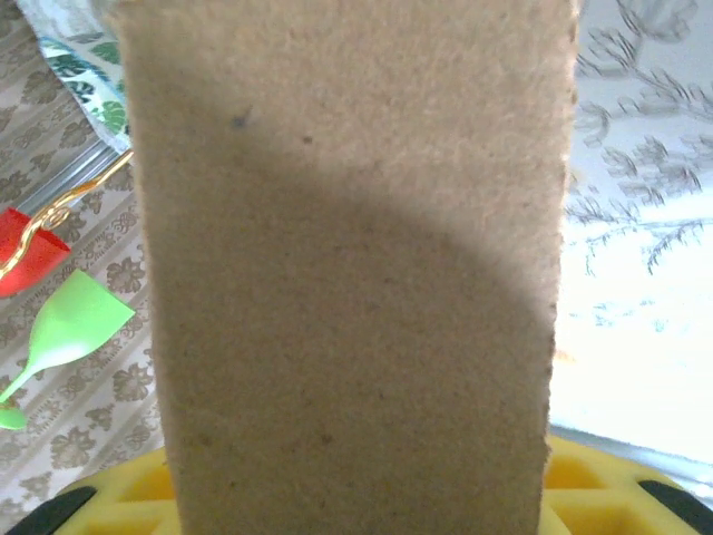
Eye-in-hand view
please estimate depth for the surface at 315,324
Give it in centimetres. 5.5 centimetres.
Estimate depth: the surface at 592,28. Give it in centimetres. 13.1 centimetres.
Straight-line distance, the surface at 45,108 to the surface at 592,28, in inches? 29.2 inches.
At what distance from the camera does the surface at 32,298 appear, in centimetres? 74.9 centimetres.
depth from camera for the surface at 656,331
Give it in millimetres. 223 millimetres.
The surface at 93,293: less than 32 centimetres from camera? No.
